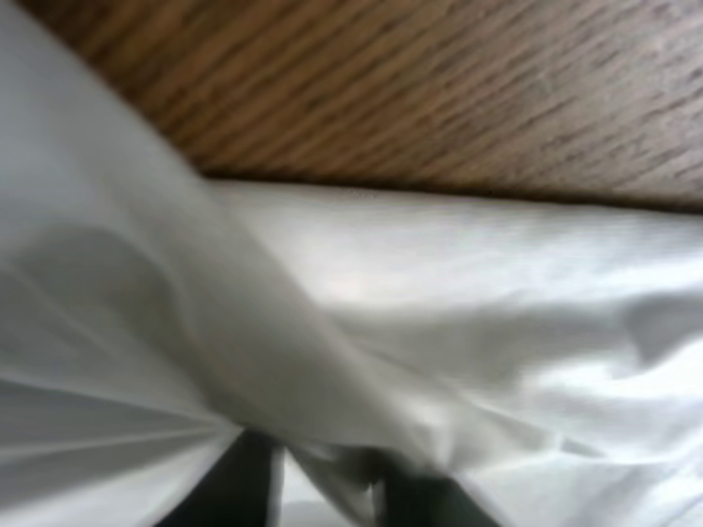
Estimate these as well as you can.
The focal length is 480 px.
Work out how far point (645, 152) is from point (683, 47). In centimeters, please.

1.3 centimeters.

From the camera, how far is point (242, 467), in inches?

2.7 inches.

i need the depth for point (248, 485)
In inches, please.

2.5 inches.

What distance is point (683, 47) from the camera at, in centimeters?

5.4 centimeters.

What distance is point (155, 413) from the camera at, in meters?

0.081 meters.

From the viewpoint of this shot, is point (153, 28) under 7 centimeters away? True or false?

True.

